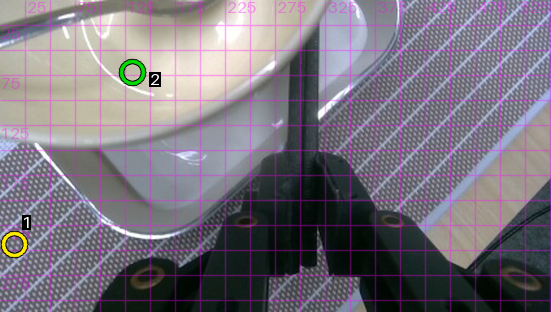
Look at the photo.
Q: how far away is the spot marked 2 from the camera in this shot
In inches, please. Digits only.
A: 4.5
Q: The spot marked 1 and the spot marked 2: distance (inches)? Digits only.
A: 3.7
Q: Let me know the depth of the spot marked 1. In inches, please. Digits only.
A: 4.8
